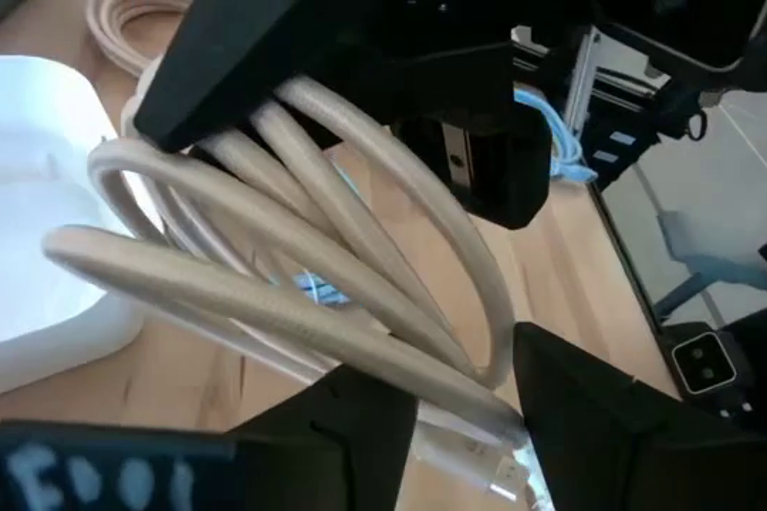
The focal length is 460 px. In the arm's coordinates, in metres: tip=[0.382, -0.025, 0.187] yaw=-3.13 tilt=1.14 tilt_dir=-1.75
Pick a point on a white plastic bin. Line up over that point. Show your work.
White plastic bin: at (30, 112)
Where the gripper would land: (451, 340)
Error right in the image ≈ -0.185 m
Error up in the image ≈ 0.160 m
Image right, in the arm's axes = (cos(yaw), sin(yaw)) = (cos(-3.13), sin(-3.13)) = (-1.000, -0.012)
Image up, in the arm's axes = (-sin(yaw), cos(yaw)) = (0.012, -1.000)
Move = error right × image right + error up × image up = -0.185 × (-1.000, -0.012) + 0.160 × (0.012, -1.000) = (0.187, -0.158) m
Goal = tip + move = (0.382, -0.025) + (0.187, -0.158) = (0.569, -0.183) m
Distance to move = √(0.187² + (-0.158)²) = 0.245 m
Lined up before moving (within 0.02 m)? 0.245 ≥ 0.02, so no
